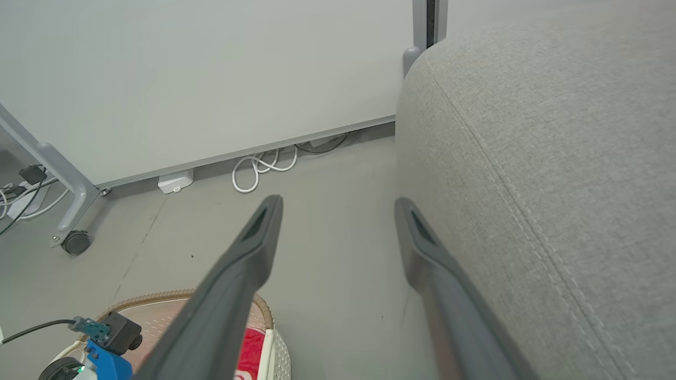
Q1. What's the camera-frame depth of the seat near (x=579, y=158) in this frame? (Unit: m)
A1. The seat near (x=579, y=158) is at a depth of 0.165 m.

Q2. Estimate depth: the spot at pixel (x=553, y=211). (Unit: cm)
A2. The z-distance from the camera to the spot at pixel (x=553, y=211) is 15.6 cm.

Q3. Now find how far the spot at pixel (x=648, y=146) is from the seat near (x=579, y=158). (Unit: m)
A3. The direct distance between the seat near (x=579, y=158) and the spot at pixel (x=648, y=146) works out to 0.036 m.

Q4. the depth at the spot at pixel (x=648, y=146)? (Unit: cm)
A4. Relative to the camera, the spot at pixel (x=648, y=146) sits at a depth of 15.1 cm.

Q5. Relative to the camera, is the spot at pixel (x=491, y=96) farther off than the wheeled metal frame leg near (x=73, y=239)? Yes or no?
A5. No.

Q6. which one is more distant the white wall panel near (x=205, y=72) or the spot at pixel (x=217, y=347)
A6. Comparing how far the white wall panel near (x=205, y=72) and the spot at pixel (x=217, y=347) are from the camera, the farther is the white wall panel near (x=205, y=72).

